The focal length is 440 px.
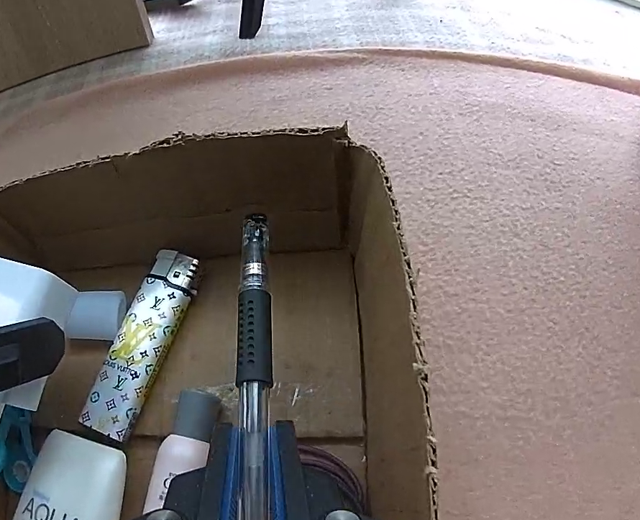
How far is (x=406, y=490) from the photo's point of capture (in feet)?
0.342

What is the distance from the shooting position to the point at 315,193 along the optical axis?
6.57 inches

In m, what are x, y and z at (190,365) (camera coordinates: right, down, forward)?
(-0.050, 0.041, 0.165)

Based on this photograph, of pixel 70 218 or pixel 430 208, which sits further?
pixel 430 208

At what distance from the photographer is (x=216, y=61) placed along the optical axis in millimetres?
283

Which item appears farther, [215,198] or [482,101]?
[482,101]

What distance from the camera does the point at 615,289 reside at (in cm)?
18.5

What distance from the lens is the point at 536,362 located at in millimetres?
170

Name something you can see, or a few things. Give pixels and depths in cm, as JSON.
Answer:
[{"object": "patterned lighter", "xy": [143, 354], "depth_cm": 15.4}, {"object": "box", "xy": [395, 283], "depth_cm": 12.5}, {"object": "small pink bottle", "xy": [179, 448], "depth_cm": 13.3}, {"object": "black grip", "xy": [254, 340], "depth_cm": 12.0}, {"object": "white AQUA tube", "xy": [67, 505], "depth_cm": 11.5}]

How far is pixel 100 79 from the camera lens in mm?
292

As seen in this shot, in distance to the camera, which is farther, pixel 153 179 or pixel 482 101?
pixel 482 101

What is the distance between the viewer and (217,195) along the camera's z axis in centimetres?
16.5

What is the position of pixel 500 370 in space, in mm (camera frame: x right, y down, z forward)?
(76, 43, 169)

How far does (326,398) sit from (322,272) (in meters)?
0.053

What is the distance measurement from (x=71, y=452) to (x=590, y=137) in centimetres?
31.9

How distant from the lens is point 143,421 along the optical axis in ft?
0.500

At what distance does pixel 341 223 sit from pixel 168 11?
30.1 cm

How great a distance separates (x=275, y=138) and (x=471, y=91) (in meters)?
0.168
